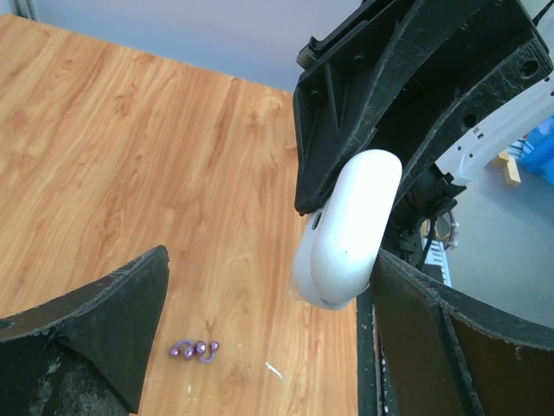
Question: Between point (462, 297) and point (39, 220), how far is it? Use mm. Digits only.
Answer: 544

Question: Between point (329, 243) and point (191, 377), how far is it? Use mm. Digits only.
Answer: 379

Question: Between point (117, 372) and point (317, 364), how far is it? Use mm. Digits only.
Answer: 432

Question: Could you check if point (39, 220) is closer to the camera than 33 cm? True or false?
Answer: False.

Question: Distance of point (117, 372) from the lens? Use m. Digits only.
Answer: 0.097

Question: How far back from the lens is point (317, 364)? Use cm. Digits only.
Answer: 48.7

